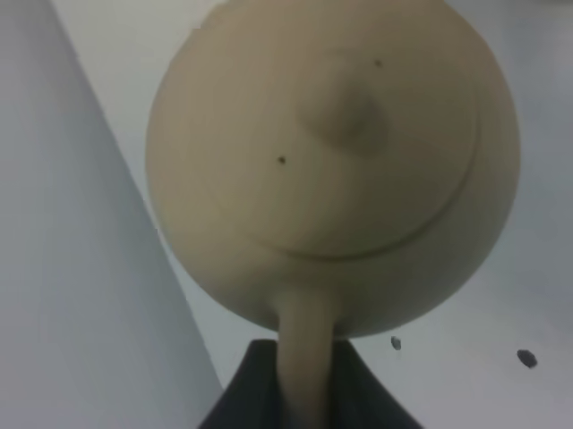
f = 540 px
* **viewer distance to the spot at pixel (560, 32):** 0.191m.
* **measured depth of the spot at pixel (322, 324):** 0.095m.
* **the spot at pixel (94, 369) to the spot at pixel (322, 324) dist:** 0.386m.
